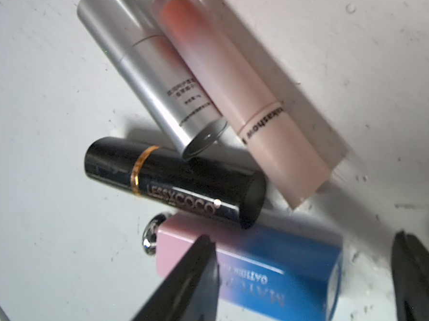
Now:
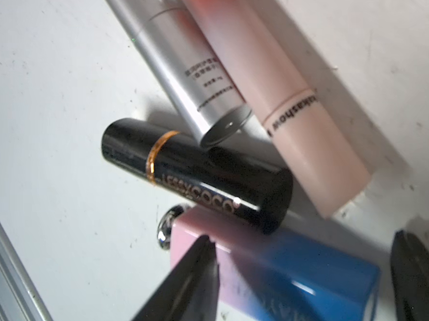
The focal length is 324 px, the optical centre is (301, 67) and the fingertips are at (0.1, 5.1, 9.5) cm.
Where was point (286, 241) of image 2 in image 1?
[262, 233]
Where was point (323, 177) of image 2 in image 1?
[291, 176]
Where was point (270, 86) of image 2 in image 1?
[243, 101]
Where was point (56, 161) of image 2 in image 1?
[30, 184]
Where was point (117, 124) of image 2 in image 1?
[99, 143]
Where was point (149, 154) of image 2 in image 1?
[133, 168]
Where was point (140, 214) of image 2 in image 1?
[121, 226]
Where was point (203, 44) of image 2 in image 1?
[182, 67]
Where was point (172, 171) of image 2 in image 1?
[156, 181]
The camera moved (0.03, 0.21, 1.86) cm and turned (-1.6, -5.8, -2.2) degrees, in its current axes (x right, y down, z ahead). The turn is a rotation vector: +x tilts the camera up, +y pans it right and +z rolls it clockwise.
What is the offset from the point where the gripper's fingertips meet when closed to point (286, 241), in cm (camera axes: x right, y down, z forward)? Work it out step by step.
Match in image 1: (262, 233)
Lens distortion: small
Corrected for the turn = (262, 233) rotated by (1.6, 5.8, 2.2) degrees = (289, 220)
Parallax in y = 220 − 241 = -21 px
Pixels from centre = 220 − 67 = 153 px
Depth = (focal length × move down − pixels from centre × move ahead) / parallax = (324 × 0.21 − 153 × 1.86) / (-21) = (68.04 − 284.58) / (-21) = -216.54 / (-21) = 10.3 cm
Right of the camera ≈ -0.5 cm
Down from the camera ≈ 5.2 cm
From the fingertips = (right, down, depth) − fingertips = (-0.5, 5.2, 10.3) − (0.1, 5.1, 9.5) = (-0.6, 0.1, 0.8) cm
Between the fingers? maybe
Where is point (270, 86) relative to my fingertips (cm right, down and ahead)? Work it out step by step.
Match in image 1: (243, 101)
Lens distortion: small
Corrected for the turn = (243, 101) rotated by (1.6, 5.8, 2.2) degrees = (275, 90)
Parallax in x = 275 − 270 = 5 px, too small to triangulate
Depth ≈ 9.8 cm
Right of the camera = (x − centre x) × depth / focal length = (270 − 301) × 9.8 / 324 = -0.9 cm
Down from the camera = (y − centre y) × depth / focal length = (86 − 67) × 9.8 / 324 = 0.6 cm
From the fingertips = (right, down, depth) − fingertips = (-0.9, 0.6, 9.8) − (0.1, 5.1, 9.5) = (-1.0, -4.5, 0.3) cm
Between the fingers? no
